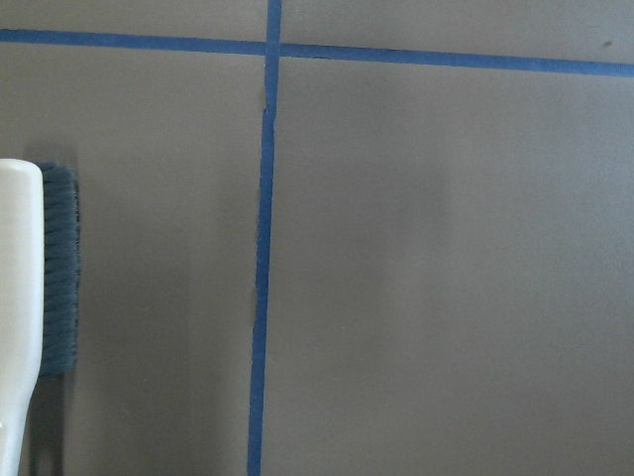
What distance separates pixel (595, 224) from pixel (152, 352) (cm)?
Answer: 34.7
Where along the depth axis is pixel (152, 352), counting from the camera (cm)?
Answer: 33.4
Work out how far pixel (203, 462) is from the camera's viewpoint. In cm, please.
Answer: 33.3
please estimate depth for pixel (265, 346)
In cm, please.
Answer: 33.7
If I'm looking through this camera, how far away is pixel (240, 377) (cm)?
Answer: 33.6
What's the distance from my viewpoint to pixel (595, 224) (cm)?
Answer: 35.1
Please report the distance between the lens and pixel (240, 439). In cm, please.
Answer: 33.5
